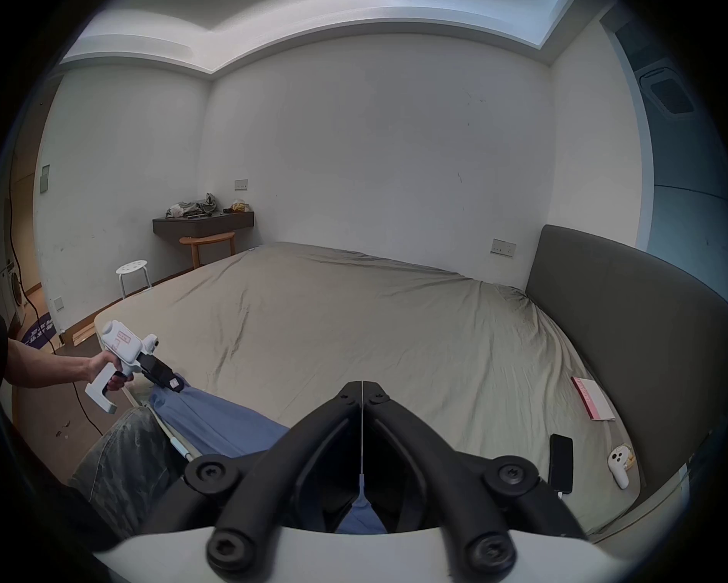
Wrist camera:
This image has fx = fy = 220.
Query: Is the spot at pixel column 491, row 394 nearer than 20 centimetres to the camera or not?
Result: No
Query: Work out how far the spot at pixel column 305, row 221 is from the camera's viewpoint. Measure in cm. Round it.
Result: 162 centimetres
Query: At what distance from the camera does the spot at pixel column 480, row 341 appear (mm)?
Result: 694 millimetres
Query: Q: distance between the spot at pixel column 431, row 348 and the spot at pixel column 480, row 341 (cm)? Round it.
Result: 21 centimetres
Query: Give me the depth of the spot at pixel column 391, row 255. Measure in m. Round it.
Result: 1.52 metres
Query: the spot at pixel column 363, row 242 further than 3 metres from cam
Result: No
